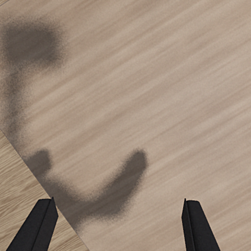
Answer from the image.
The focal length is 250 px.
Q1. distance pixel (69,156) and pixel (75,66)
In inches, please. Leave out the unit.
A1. 2.9

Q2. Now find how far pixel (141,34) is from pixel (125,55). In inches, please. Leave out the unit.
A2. 0.8

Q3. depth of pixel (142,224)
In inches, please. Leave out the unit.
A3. 8.6

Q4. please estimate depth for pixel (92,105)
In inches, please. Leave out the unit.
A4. 8.0

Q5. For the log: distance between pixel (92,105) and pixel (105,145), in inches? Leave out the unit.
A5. 1.4

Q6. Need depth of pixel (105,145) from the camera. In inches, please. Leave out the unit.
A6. 8.2

